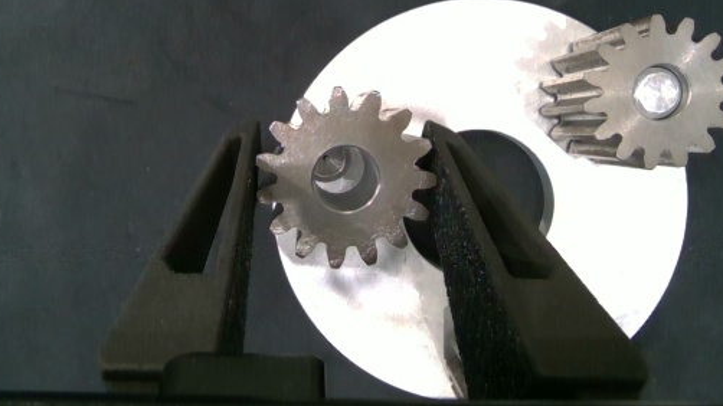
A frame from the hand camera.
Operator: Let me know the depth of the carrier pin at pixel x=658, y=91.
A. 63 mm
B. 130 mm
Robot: B.
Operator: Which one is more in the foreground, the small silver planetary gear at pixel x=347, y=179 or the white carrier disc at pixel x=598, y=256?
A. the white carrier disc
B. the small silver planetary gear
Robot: B.
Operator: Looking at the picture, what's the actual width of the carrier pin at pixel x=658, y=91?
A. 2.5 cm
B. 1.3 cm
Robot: B.
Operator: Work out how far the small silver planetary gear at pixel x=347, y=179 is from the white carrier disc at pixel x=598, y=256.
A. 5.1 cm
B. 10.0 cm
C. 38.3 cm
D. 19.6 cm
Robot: B.
